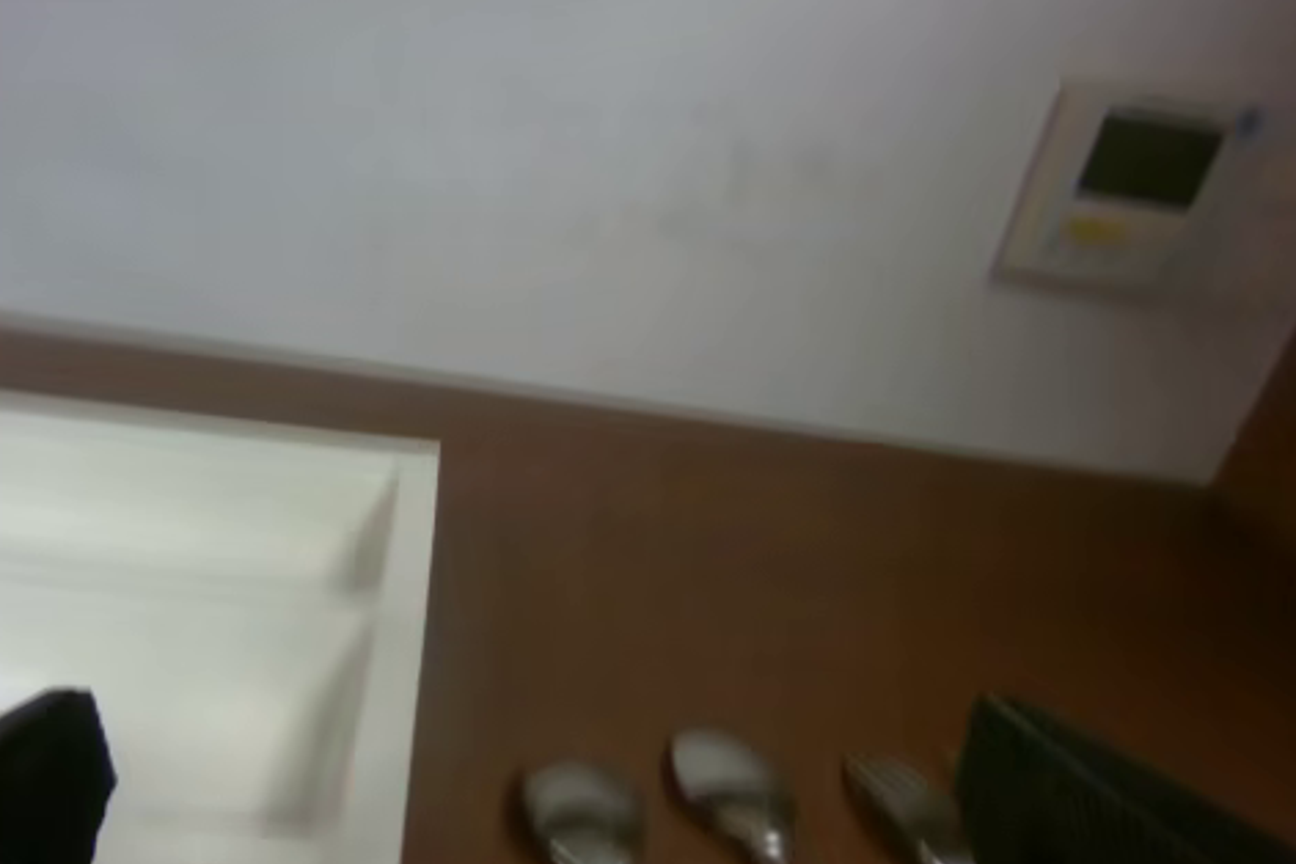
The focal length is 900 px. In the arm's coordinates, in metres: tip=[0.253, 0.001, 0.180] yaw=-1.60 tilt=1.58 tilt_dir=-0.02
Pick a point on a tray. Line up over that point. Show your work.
Tray: pixel (64, 576)
Spot straight below the gripper: below the picture
Gap right in the picture ~ -0.149 m
Gap up in the picture ~ 0.194 m
Picture right, in the arm's axes = (cos(yaw), sin(yaw)) = (cos(-1.60), sin(-1.60)) = (-0.029, -1.000)
Picture up, in the arm's axes = (-sin(yaw), cos(yaw)) = (1.000, -0.029)
Move = gap right * picture right + gap up * picture up = -0.149 * (-0.029, -1.000) + 0.194 * (1.000, -0.029) = (0.198, 0.143) m
Goal = tip + move = (0.253, 0.001) + (0.198, 0.143) = (0.451, 0.144) m
Distance to move = sqrt(0.198**2 + 0.143**2) = 0.244 m
Lined up before moving (within 0.02 m)? 0.244 >= 0.02, so no
